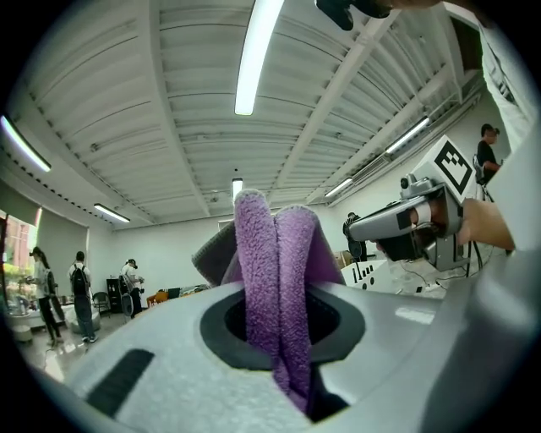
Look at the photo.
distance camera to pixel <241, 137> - 1.8 meters
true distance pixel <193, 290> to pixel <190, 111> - 4.0 meters
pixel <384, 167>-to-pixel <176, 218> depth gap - 0.6 meters
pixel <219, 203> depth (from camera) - 3.7 meters
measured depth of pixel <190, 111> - 1.1 meters
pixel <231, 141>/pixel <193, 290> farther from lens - Pixel <193, 290>
